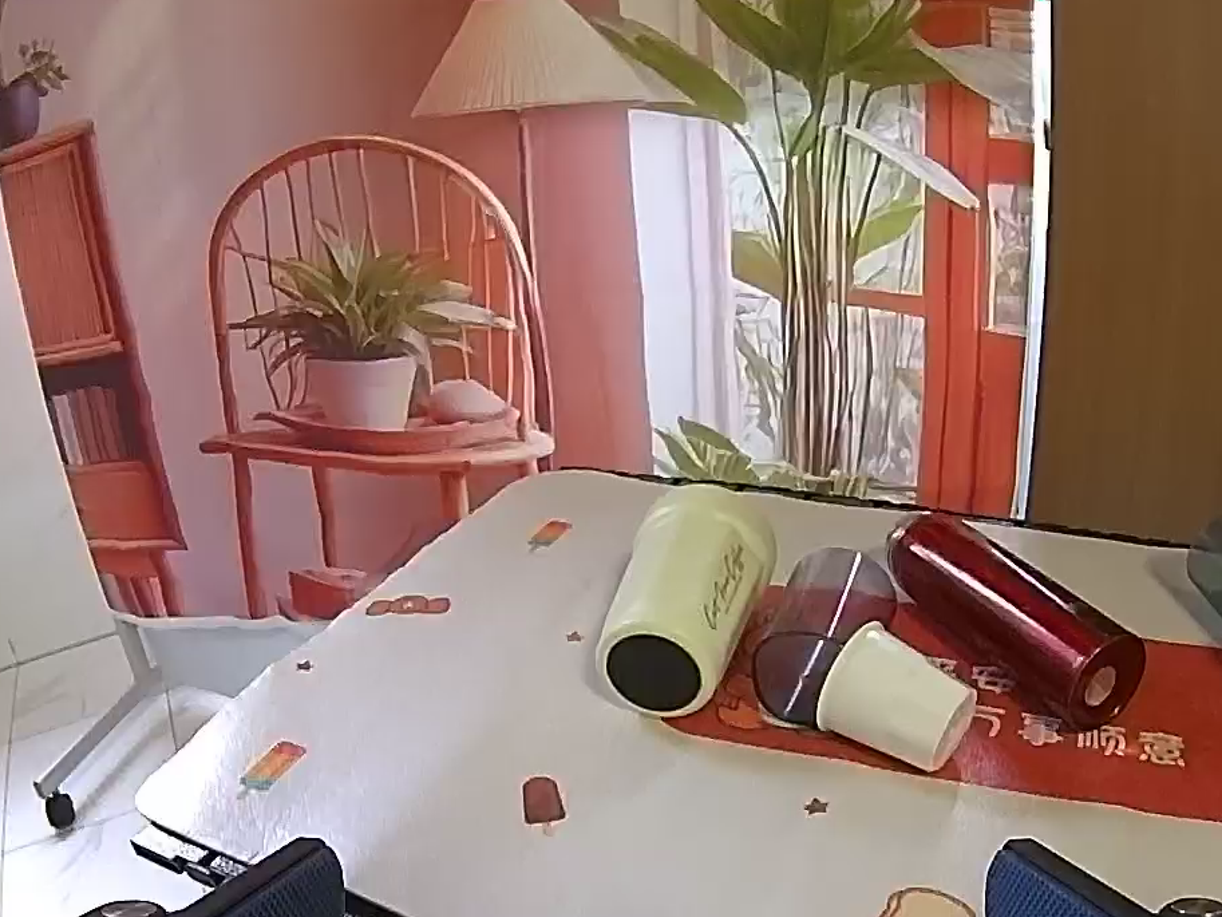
Suppose this photo were printed on window glass so it reads correctly from indoors. Seen from indoors, is the pale green tumbler to the left or right of the red cylinder cup located at (1019, 616)? Answer: Left.
If someone pokes the left side of the red cylinder cup located at (1019, 616) from the camera's perspective, does it slide farther or closer with respect to the pale green tumbler? Answer: Farther.
